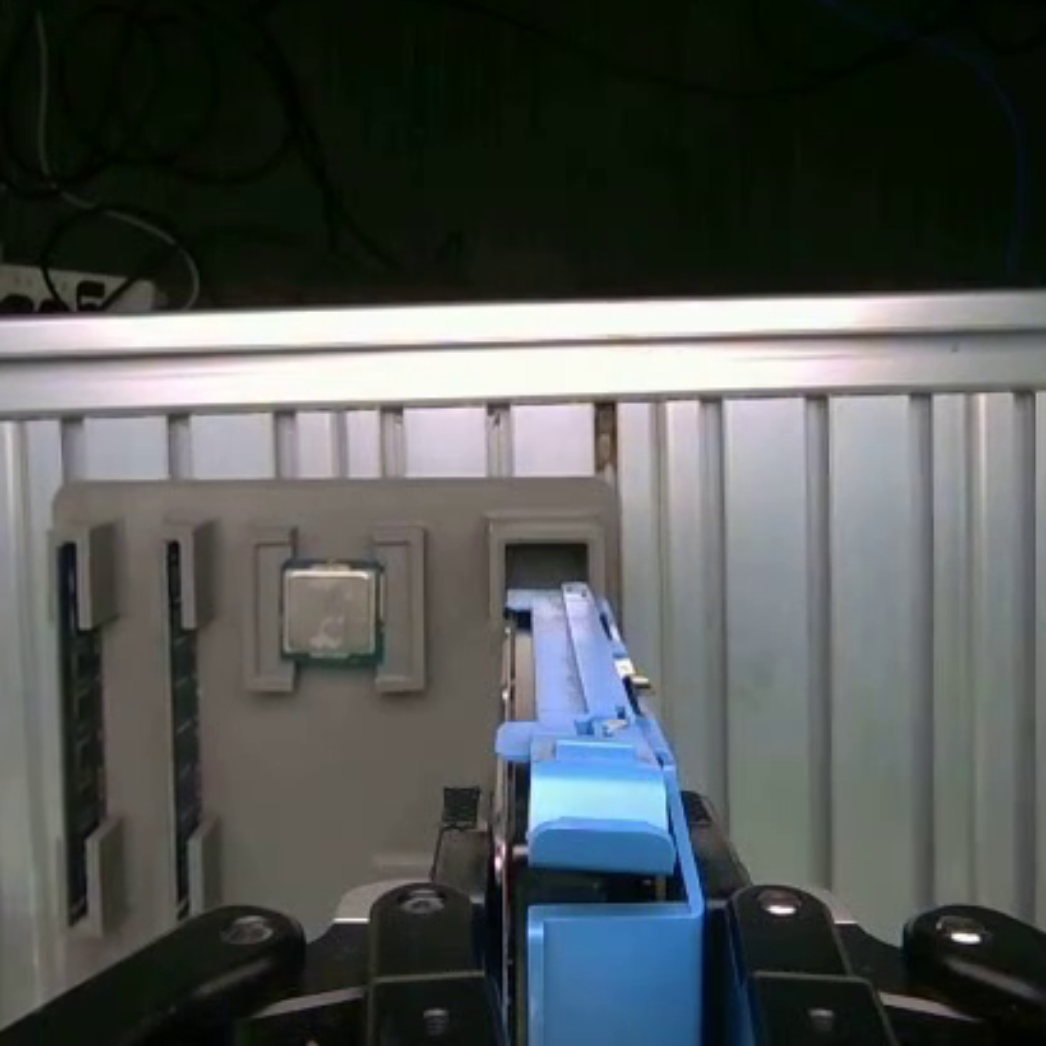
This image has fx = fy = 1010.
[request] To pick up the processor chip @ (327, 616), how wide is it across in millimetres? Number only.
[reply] 36
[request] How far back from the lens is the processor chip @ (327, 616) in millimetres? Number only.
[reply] 359
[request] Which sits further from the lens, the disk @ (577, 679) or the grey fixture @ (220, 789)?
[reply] grey fixture
